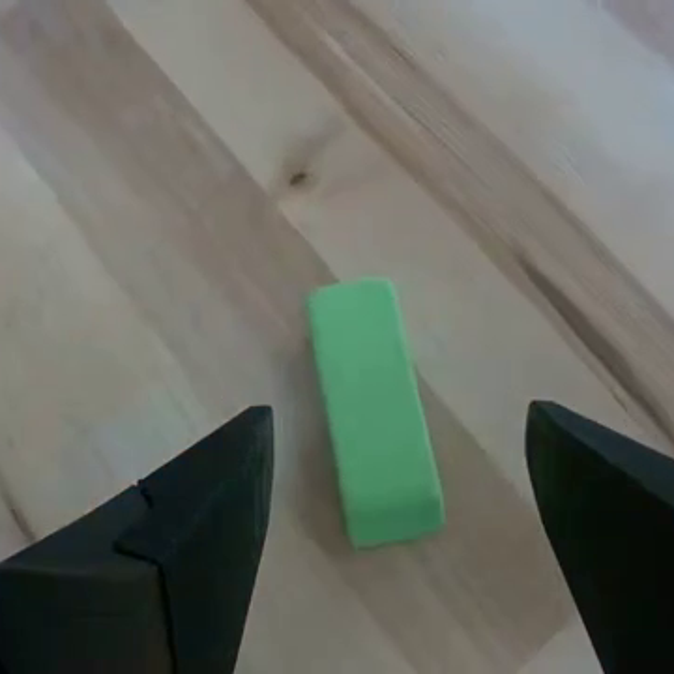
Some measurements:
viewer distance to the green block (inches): 5.5
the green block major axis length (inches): 2.4
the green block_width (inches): 0.9
